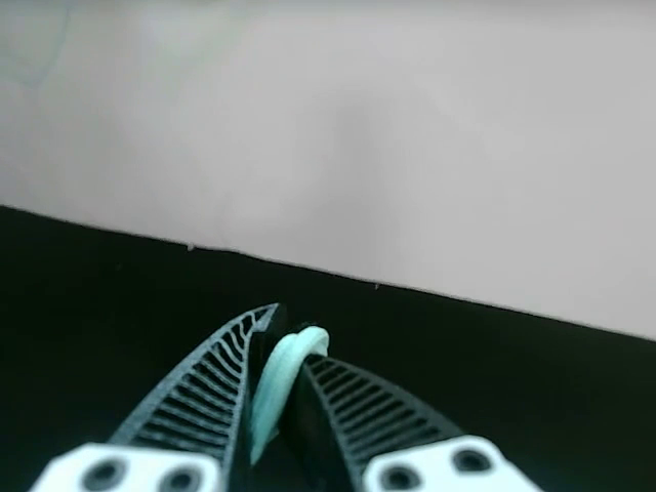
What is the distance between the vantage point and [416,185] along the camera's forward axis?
0.902 feet

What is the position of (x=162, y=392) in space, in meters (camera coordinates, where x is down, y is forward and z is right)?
(0.030, 0.094, -0.033)

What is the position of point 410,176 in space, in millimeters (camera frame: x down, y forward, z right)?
(-38, 275, 51)

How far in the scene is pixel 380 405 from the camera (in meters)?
0.094

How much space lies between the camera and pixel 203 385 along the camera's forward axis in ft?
0.328

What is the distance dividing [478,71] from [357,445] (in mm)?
208

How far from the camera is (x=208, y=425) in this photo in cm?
8.8

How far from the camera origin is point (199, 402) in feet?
0.313

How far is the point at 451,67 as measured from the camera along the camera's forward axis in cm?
23.7

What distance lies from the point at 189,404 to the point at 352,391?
0.110ft

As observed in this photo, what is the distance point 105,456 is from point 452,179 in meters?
0.236

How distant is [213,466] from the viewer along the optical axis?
0.073 metres

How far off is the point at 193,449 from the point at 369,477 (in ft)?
0.104

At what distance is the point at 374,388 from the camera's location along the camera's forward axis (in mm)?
99

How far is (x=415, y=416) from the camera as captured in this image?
0.295 feet

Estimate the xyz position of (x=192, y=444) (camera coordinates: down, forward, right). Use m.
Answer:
(0.037, 0.084, -0.024)

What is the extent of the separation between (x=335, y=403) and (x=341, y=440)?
0.011 metres
